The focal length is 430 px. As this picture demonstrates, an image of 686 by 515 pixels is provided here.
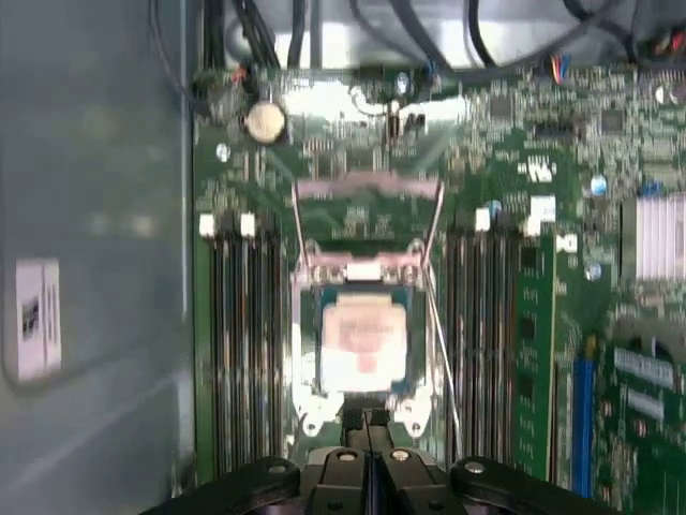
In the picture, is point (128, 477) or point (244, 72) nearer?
point (128, 477)

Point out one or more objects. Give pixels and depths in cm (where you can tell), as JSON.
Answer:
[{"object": "thin wire lever", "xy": [445, 357]}, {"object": "cpu cover", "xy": [367, 191], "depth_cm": 22.3}]

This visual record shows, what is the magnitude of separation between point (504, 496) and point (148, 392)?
5.82 inches

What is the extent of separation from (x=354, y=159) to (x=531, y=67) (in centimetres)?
10.2

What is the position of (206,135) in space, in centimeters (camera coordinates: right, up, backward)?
(-7.1, 6.7, -22.5)

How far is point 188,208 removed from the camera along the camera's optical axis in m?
0.222

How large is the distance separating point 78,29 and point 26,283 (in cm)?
8.3

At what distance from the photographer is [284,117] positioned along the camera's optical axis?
22.0cm

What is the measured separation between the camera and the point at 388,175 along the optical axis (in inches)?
8.75

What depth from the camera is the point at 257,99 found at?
0.734ft

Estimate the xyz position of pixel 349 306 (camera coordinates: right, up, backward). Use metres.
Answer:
(0.005, -0.022, -0.218)

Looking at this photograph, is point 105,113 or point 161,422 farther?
point 161,422

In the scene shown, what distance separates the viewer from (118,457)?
0.525 ft

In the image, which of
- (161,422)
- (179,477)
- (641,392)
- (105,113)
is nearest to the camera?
(105,113)

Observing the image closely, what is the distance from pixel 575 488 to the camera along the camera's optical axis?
22.2 cm

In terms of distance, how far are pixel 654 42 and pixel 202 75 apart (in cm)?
24.5

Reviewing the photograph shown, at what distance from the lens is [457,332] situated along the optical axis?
22.3cm

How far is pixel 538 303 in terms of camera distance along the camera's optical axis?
198 millimetres
